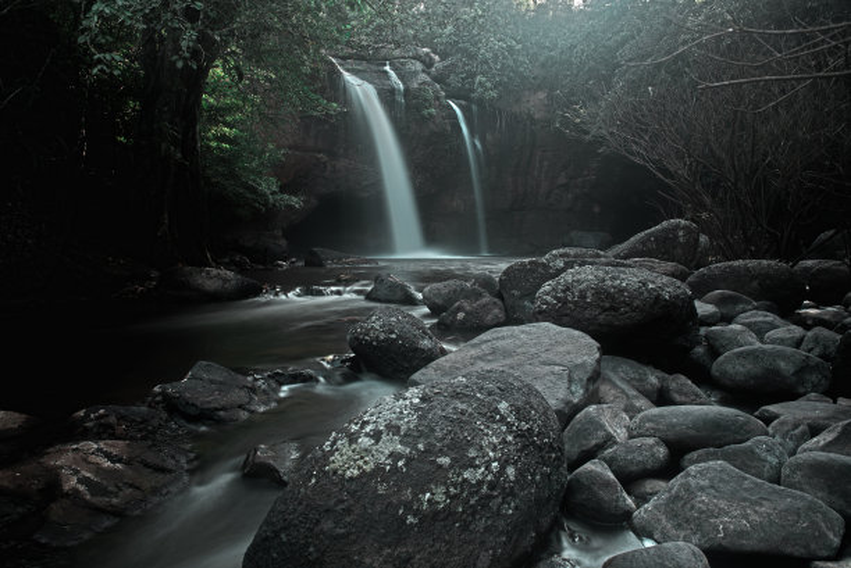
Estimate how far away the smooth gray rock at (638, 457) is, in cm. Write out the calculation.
Opposite edges: (610, 469), (667, 447)
True span ≈ 33.2 cm
Span in pixels = √((667 - 610)² + (469 - 447)²) = 61 px
Focal length ≈ 540 px
Distance from the camera = focal length · true span / span in pixels = 540 · 33.2 / 61 = 293.9 cm
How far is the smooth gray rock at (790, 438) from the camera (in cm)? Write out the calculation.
Opposite edges: (771, 422), (797, 451)
True span ≈ 23.3 cm
Span in pixels = √((797 - 771)² + (451 - 422)²) = 39 px
Distance from the camera = focal length · true span / span in pixels = 540 · 23.3 / 39 = 322.6 cm
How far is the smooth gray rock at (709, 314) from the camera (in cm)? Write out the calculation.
Opposite edges: (696, 313), (721, 313)
True span ≈ 28.2 cm
Span in pixels = 721 - 696 = 25 px
Distance from the camera = focal length · true span / span in pixels = 540 · 28.2 / 25 = 609.1 cm
